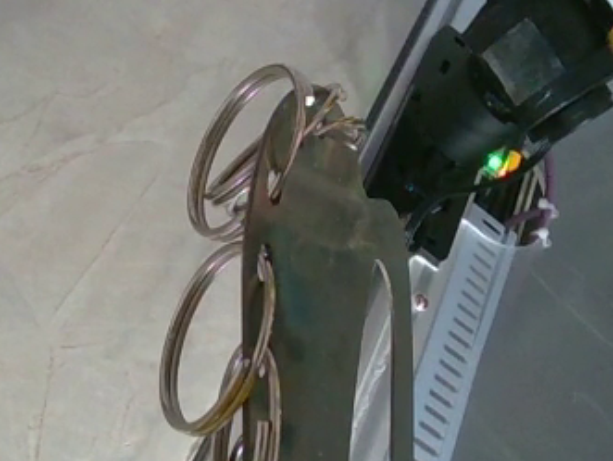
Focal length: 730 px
Let me check the distance from the surface at (37, 97) to the surface at (530, 184). Answer in mm. Digits only.
358

Do you think the surface at (423, 237) or the surface at (2, 404) is closer to the camera?
surface at (2, 404)

For the surface at (537, 124) and the surface at (530, 184), whose distance to the camera is larger?
surface at (530, 184)

I want to know how far the surface at (2, 404) is from the surface at (537, 124). Answer in mm. Digits only.
323

At what distance from the camera does the surface at (37, 97) appear? Answer in mm. Digits only.
378

Tell me the distance between the camera and the surface at (608, 62). Answer in mm. Digits only.
399

Could you work out the distance between the surface at (439, 373) and the surface at (423, 237)? Answer in mm. Digits only.
86

Camera-to-surface at (439, 373) range? Answer in mm. Digits only.
445

